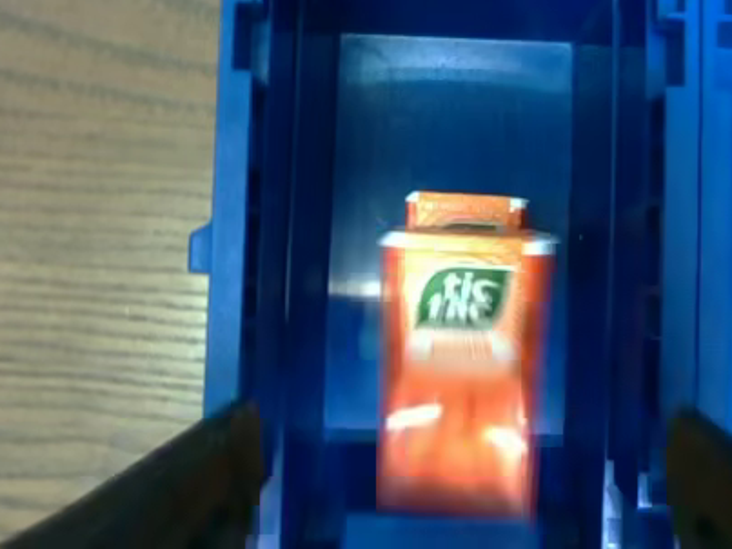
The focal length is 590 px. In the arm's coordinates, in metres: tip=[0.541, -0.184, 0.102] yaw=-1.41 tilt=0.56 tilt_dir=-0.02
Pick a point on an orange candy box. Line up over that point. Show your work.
Orange candy box: pixel (462, 357)
Where the gripper would land: (440, 376)
Offset right in the picture ~ 0.005 m
Offset up in the picture ~ 0.006 m
Picture right, in the arm's axes = (cos(yaw), sin(yaw)) = (cos(-1.41), sin(-1.41)) = (0.160, -0.987)
Picture up, in the arm's axes = (-sin(yaw), cos(yaw)) = (0.987, 0.160)
Move = offset right * picture right + offset up * picture up = 0.005 * (0.160, -0.987) + 0.006 * (0.987, 0.160) = (0.007, -0.004) m
New position = tip + move = (0.541, -0.184) + (0.007, -0.004) = (0.548, -0.188) m
Length of the move = sqrt(0.007**2 + (-0.004)**2) = 0.008 m
Lined up already (within 0.02 m)? 0.008 < 0.02, so yes
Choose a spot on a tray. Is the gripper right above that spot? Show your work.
Tray: pixel (680, 168)
Where the gripper would land: (440, 376)
Offset right in the picture ~ 0.048 m
Offset up in the picture ~ 0.051 m
Picture right, in the arm's axes = (cos(yaw), sin(yaw)) = (cos(-1.41), sin(-1.41)) = (0.160, -0.987)
Picture up, in the arm's axes = (-sin(yaw), cos(yaw)) = (0.987, 0.160)
Move = offset right * picture right + offset up * picture up = 0.048 * (0.160, -0.987) + 0.051 * (0.987, 0.160) = (0.058, -0.039) m
New position = tip + move = (0.541, -0.184) + (0.058, -0.039) = (0.599, -0.223) m
Length of the move = sqrt(0.058**2 + (-0.039)**2) = 0.070 m
Lined up (within 0.02 m)? 0.070 >= 0.02, so no
